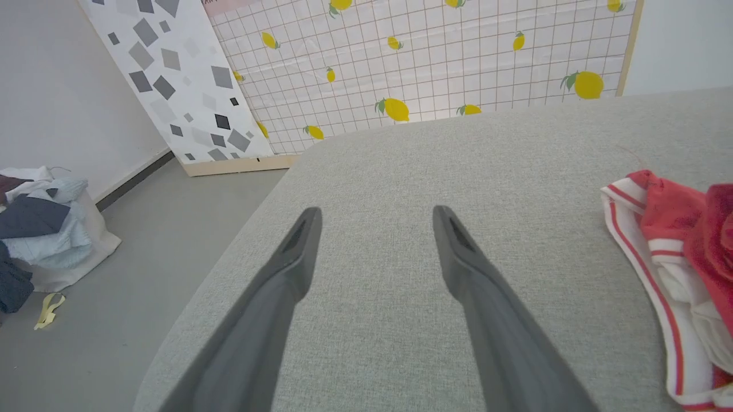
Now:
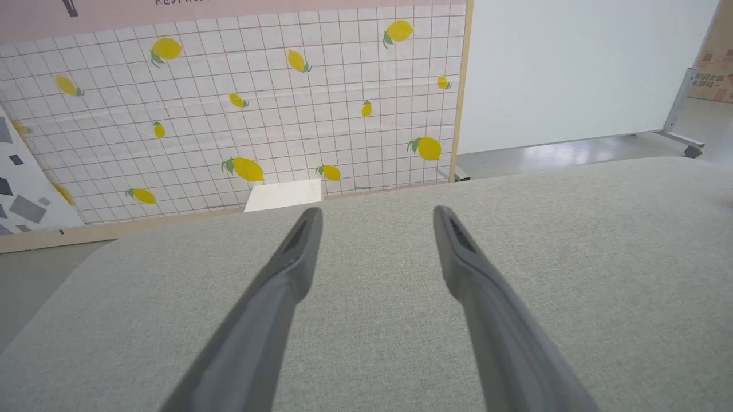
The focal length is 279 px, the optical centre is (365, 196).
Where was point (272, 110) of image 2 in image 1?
[424, 50]
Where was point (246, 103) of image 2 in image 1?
[401, 45]
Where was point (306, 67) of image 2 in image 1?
[459, 2]
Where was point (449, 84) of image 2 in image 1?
[622, 6]
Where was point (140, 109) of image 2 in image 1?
[318, 57]
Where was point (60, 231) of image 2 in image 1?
[257, 159]
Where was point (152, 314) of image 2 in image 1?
[371, 167]
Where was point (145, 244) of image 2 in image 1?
[349, 138]
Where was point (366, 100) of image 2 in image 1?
[519, 32]
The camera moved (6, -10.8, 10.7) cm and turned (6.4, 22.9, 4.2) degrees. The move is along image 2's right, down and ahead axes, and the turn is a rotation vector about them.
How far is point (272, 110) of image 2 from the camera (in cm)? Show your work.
In image 1: (424, 50)
Lens distortion: small
With the camera's turn undone = (424, 50) rotated by (-6.4, -22.9, -4.2) degrees = (301, 88)
Disparity in x = 301 - 272 = 29 px
Pixels from centre = 301 - 365 = -64 px
Depth = (focal length · move right - pixels from centre · move ahead) / disparity = (279 · 6 - (-64) · 10.7) / 29 = (1674 - (-684.8)) / 29 = 2358.8 / 29 = 81.3 cm
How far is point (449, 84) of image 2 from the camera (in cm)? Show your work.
In image 1: (622, 6)
Lens distortion: too large to triangulate
Depth by eye ≈ 85.1 cm
